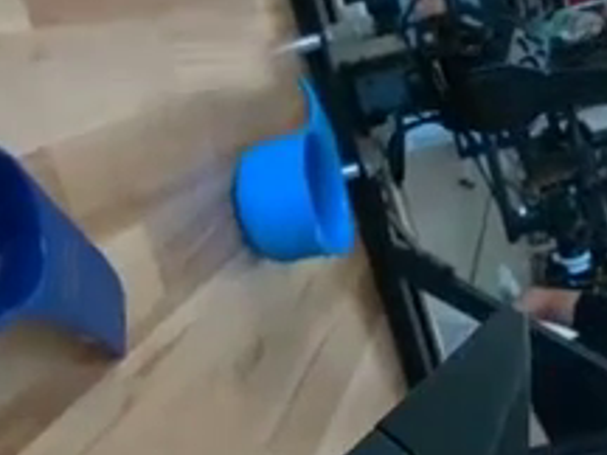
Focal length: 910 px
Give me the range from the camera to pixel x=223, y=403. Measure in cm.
46.2 cm
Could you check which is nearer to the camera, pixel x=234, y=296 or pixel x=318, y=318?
Pixel x=234, y=296
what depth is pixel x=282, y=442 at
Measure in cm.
51.9 cm
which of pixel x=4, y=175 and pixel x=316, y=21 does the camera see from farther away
Pixel x=316, y=21
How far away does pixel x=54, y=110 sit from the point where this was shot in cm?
38.8 cm
